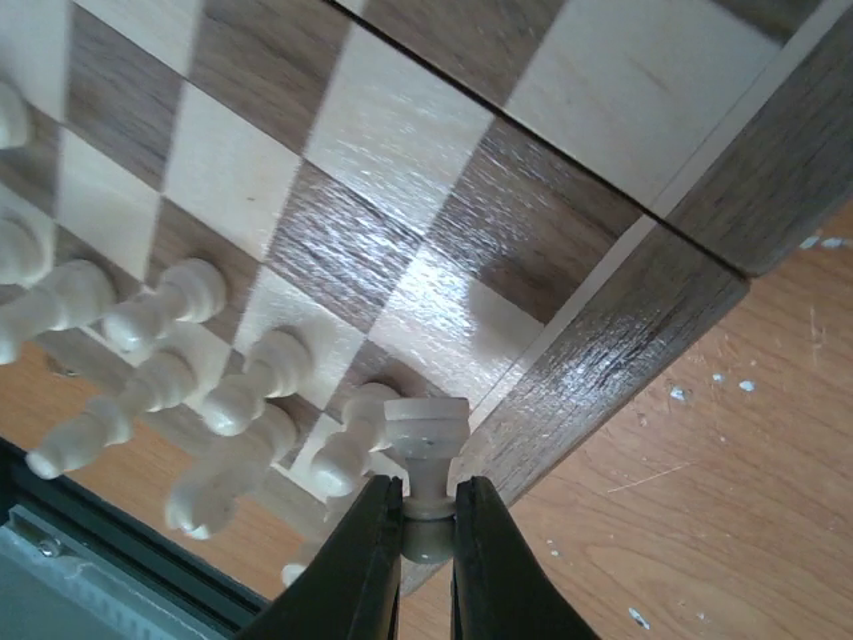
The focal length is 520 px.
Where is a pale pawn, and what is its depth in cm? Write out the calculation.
Position in the image: (280, 363)
Endpoints: (212, 431), (301, 342)
Span in pixels = sqrt((301 - 212)^2 + (431 - 342)^2) = 126 px
Physical span ≈ 2.9 cm
Distance from the camera = focal length * physical span / span in pixels = 520 * 2.9 / 126 = 12.0 cm
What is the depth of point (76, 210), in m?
0.14
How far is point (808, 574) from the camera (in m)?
0.14
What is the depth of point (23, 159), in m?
0.14
